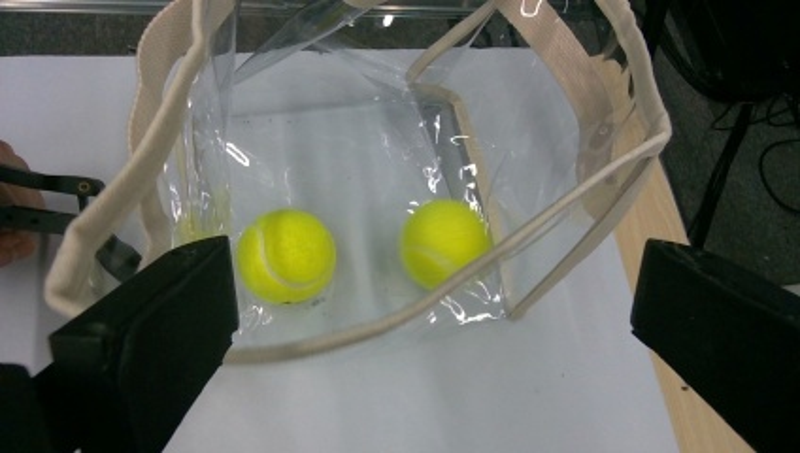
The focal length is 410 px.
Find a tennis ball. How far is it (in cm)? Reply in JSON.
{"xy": [287, 248], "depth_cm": 26.5}
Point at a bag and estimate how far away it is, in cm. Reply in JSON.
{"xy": [346, 133], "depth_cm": 36.4}
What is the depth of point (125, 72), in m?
0.345
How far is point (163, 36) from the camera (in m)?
0.188
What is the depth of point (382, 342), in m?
0.317
